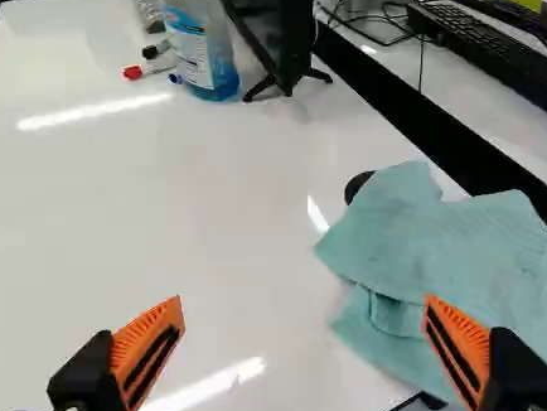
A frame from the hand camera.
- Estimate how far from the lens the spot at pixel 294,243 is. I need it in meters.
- The camera is 0.313m from the spot at pixel 294,243.
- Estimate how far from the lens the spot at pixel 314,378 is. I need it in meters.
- The camera is 0.223m from the spot at pixel 314,378.
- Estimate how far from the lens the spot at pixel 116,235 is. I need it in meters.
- The camera is 0.336m from the spot at pixel 116,235.
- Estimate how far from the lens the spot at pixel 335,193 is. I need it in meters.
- The camera is 0.359m from the spot at pixel 335,193.
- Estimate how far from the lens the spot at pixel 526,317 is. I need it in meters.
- The camera is 0.213m from the spot at pixel 526,317.
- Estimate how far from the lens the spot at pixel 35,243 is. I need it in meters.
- The camera is 0.332m from the spot at pixel 35,243.
